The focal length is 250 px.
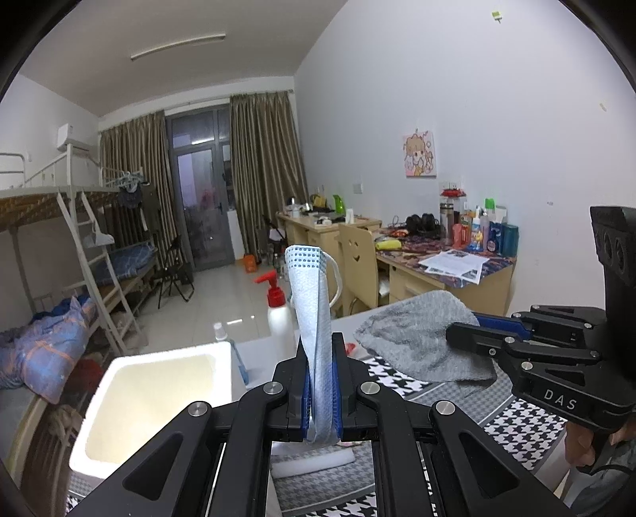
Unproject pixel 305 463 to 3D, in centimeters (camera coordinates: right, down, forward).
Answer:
(-1.9, 23.5, 24.3)

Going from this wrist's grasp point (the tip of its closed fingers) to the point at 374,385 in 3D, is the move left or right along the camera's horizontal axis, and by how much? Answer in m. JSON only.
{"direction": "right", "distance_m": 0.019}

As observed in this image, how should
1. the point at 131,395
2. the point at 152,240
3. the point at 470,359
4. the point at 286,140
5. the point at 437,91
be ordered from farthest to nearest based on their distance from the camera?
the point at 286,140
the point at 152,240
the point at 437,91
the point at 131,395
the point at 470,359

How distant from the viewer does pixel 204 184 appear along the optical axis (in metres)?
3.248

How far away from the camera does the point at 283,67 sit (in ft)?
8.702

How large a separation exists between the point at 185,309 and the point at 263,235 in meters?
1.515

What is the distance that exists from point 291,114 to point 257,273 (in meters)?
2.520

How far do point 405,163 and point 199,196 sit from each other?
305.4 cm

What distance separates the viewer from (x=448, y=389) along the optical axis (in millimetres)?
335

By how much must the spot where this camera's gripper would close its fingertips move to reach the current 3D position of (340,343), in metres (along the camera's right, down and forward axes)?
(0.009, -0.005, -0.024)

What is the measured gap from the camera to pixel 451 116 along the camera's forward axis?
3.265 ft

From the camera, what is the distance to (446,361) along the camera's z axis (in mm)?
142

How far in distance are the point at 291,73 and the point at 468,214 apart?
3.658 m

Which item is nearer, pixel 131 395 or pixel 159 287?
pixel 131 395

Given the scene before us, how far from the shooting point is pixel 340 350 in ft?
0.327

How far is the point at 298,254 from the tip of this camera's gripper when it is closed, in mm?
50

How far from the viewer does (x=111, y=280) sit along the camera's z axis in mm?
1893

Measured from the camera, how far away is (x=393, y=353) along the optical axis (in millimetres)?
166

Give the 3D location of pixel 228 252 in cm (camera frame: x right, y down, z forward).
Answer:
(-145.9, -39.0, 368.0)

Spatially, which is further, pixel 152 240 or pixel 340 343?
pixel 152 240

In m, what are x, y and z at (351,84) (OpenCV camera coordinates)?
(0.289, -1.790, 1.748)

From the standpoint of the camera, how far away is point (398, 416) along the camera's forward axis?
0.062m

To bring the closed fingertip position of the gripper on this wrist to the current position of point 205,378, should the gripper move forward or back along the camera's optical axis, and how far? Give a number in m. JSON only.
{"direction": "forward", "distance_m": 0.112}

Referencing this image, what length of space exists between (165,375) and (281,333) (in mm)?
181

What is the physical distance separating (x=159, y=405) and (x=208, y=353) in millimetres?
113

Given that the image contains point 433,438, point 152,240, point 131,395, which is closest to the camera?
point 433,438
